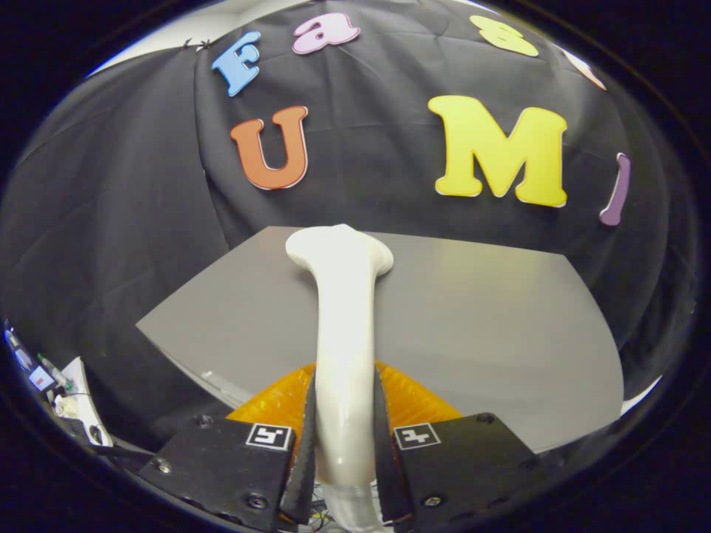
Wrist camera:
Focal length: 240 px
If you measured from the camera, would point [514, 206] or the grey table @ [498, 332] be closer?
the grey table @ [498, 332]
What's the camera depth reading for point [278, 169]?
60 cm
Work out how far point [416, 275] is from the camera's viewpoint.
26 cm
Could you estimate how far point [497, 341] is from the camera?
17 cm
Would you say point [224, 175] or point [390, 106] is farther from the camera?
point [224, 175]
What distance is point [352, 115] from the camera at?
48 cm
